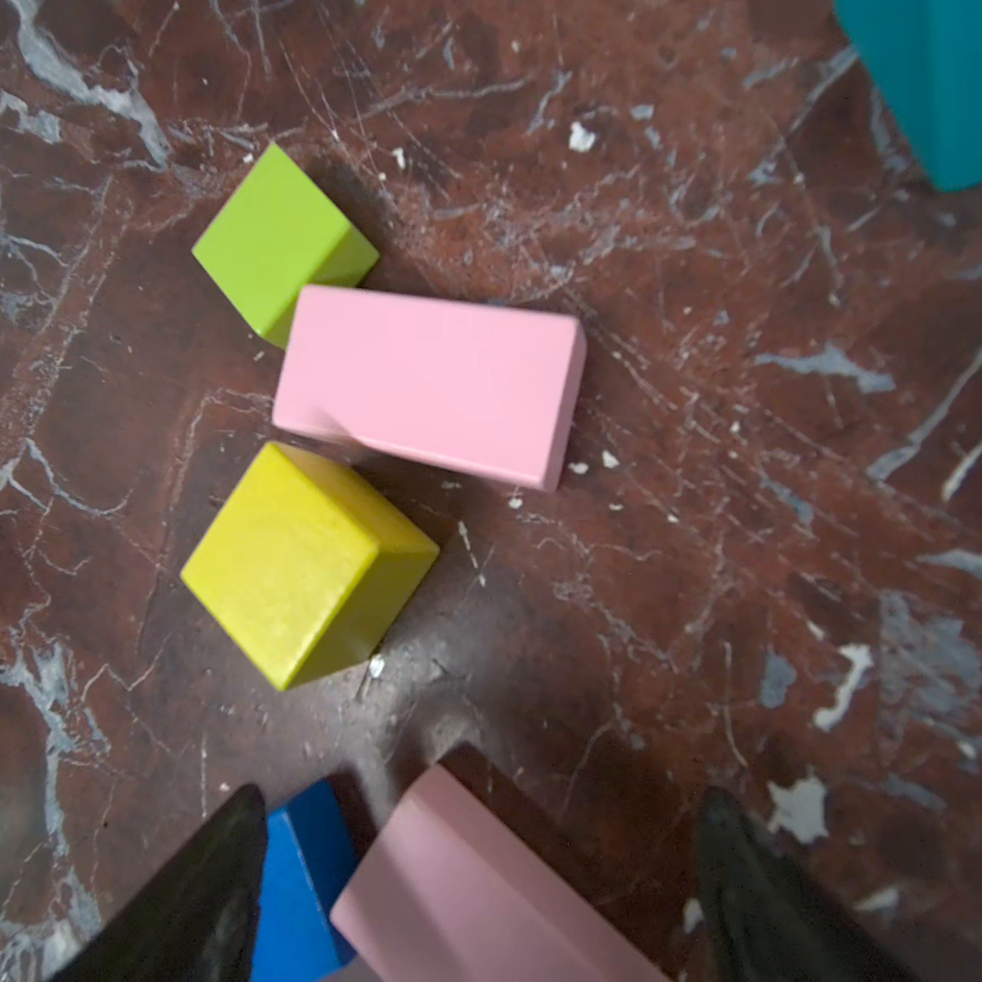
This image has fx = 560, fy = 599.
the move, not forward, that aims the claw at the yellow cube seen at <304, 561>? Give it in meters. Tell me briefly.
0.028m to the left and 0.035m up, then it's aligned.

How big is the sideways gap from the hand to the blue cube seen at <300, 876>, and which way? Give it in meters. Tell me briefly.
Approximately 0.033m to the left.

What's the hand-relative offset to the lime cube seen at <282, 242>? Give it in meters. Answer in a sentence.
Go 0.040m to the left, 0.079m up and 0.069m forward.

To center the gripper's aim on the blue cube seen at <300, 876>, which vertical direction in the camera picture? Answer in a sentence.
I'd say down.

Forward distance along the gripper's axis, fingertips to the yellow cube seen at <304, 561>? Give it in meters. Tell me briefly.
Close to 0.019m.

